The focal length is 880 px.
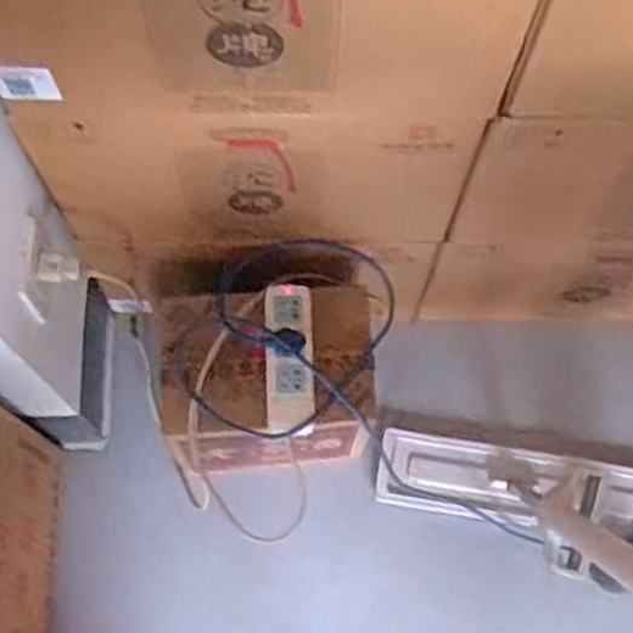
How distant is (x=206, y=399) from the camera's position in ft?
3.34

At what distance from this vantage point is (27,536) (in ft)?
3.40

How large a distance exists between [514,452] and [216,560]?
0.45 metres

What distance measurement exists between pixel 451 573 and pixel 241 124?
703 mm

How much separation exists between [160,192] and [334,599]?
60.5 cm

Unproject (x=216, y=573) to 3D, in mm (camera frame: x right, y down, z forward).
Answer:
(-139, 356, 1194)

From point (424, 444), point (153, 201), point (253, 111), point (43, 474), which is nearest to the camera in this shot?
point (253, 111)

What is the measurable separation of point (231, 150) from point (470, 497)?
62.7 centimetres

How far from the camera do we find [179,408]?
103.6 centimetres

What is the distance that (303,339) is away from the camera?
39.56 inches

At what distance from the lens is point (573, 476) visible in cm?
99.6

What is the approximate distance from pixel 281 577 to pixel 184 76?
719 mm

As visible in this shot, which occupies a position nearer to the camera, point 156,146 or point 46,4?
point 46,4

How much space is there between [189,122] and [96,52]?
11.7cm

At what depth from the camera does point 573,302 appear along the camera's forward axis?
1253 millimetres

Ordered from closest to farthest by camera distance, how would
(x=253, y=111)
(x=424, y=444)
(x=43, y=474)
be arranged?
1. (x=253, y=111)
2. (x=43, y=474)
3. (x=424, y=444)

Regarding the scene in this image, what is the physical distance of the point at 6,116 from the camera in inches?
32.36

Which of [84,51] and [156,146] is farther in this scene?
[156,146]

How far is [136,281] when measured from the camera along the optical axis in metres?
1.13

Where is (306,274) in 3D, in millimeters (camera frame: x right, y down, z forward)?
(-13, -51, 1078)

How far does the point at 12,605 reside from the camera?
98.3cm

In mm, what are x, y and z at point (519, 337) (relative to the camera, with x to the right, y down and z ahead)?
(292, 32, 1276)

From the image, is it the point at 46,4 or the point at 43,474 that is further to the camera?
the point at 43,474
